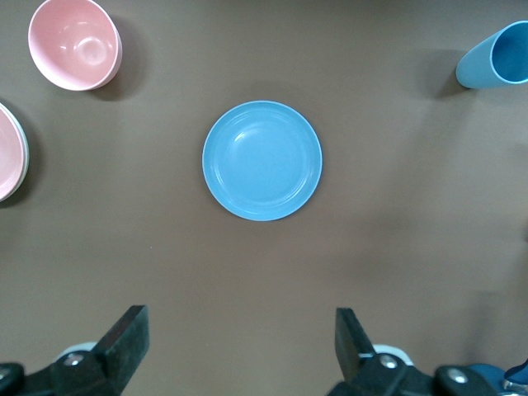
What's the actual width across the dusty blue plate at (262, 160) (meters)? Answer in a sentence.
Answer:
In reality, the dusty blue plate at (262, 160) is 0.20 m wide.
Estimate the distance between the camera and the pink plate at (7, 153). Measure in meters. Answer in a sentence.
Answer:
The distance from the camera to the pink plate at (7, 153) is 0.55 m.
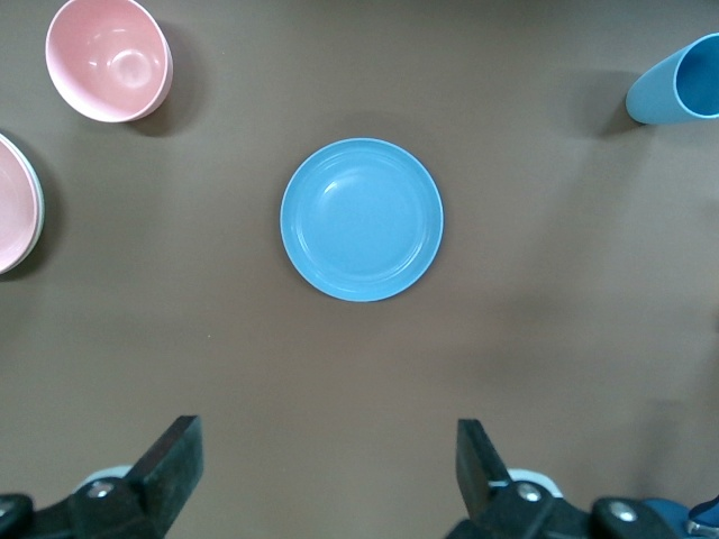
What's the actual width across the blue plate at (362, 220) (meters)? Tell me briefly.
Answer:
In reality, the blue plate at (362, 220) is 0.20 m wide.
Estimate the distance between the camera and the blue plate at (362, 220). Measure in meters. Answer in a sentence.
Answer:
The distance from the camera to the blue plate at (362, 220) is 0.55 m.
